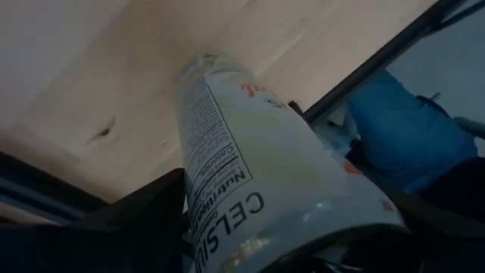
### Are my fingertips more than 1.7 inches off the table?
yes

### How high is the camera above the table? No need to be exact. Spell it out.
seven inches

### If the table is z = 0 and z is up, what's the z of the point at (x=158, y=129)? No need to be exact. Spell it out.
zero inches

